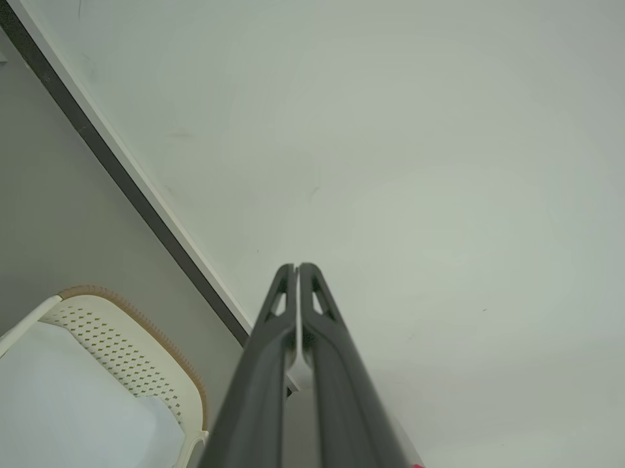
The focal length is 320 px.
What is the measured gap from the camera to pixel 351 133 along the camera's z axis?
21.97 inches

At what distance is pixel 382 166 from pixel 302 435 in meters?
0.559

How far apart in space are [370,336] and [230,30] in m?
0.692

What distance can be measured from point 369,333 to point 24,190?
74.0 cm

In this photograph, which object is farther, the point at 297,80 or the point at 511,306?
the point at 511,306

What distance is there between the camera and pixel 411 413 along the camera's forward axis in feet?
2.967

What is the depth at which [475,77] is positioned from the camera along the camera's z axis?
0.505 m

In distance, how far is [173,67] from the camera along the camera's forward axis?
1.732 ft

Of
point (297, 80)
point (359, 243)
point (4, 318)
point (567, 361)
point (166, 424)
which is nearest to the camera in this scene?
point (4, 318)

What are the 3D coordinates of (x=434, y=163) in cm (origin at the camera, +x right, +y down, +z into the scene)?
(21.1, -12.2, 57.1)

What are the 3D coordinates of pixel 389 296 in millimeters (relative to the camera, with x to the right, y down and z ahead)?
(171, 141, 715)

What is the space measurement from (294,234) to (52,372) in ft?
1.486

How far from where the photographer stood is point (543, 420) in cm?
85.9

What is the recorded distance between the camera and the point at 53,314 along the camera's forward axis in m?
0.373

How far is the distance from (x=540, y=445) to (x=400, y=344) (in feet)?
1.960

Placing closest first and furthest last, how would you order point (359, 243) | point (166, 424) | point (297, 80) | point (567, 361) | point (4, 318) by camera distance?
point (4, 318), point (166, 424), point (297, 80), point (359, 243), point (567, 361)

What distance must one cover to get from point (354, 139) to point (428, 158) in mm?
133

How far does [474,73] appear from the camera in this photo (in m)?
0.503

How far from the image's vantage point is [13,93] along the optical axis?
1.601ft

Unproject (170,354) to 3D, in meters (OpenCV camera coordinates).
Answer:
(-0.207, 0.177, 0.441)

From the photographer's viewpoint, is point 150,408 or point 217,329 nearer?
point 150,408

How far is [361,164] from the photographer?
0.582m

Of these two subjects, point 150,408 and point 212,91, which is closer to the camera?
point 150,408
